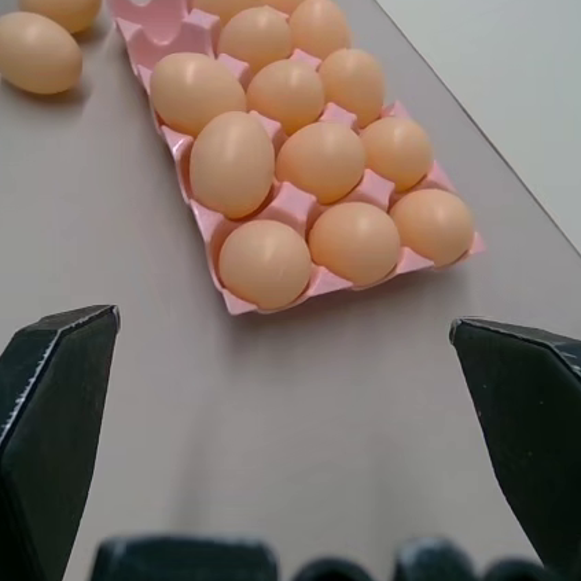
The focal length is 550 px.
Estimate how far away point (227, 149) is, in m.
0.242
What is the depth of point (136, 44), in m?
0.298
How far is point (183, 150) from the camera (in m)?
0.256
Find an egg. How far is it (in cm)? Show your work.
Pixel: (33, 54)
Endpoints: (21, 88), (44, 17)
Apparent span = sqrt((44 - 21)^2 + (88 - 17)^2) = 75 px
Real span: about 3.9 cm
Depth = focal length * real span / apparent span = 550 * 3.9 / 75 = 28.6 cm
